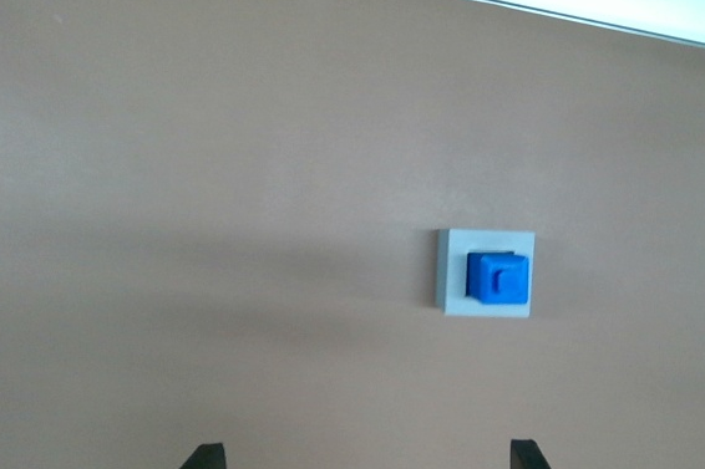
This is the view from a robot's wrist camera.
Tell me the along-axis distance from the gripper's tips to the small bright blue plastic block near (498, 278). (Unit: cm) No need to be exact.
Roughly 32 cm ahead of the tips.

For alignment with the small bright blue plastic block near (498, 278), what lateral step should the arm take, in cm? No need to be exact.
It's 10 cm right.

